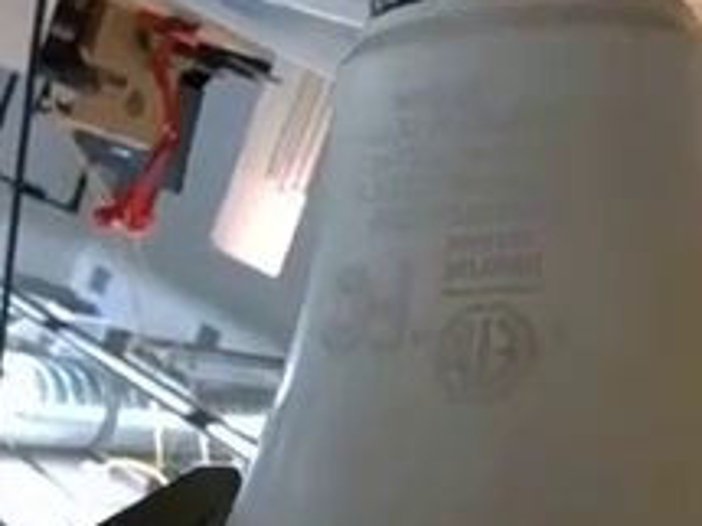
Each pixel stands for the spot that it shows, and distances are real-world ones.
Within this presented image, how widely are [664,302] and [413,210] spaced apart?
0.072 ft

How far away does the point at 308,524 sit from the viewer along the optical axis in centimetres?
8.4

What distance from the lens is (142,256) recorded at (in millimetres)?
5876

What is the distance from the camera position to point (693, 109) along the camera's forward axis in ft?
0.297

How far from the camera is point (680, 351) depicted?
0.082 m

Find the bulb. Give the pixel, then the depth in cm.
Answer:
(559,383), 8.1 cm

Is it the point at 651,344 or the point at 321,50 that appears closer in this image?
the point at 651,344

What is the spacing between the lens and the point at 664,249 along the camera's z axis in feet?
0.278

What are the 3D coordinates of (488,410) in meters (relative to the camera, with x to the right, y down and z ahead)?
(0.011, 0.011, 0.081)

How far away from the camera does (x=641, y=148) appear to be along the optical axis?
0.287 feet

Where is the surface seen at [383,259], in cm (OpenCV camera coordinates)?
(0.3, 0.0, 8.9)

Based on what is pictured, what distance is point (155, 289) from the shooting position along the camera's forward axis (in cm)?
593.8

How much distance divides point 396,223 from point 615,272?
0.061ft

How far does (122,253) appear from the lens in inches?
230.89

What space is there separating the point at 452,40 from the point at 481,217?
1.7 cm

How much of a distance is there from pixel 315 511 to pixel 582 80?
0.042 m

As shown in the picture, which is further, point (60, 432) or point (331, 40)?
point (60, 432)
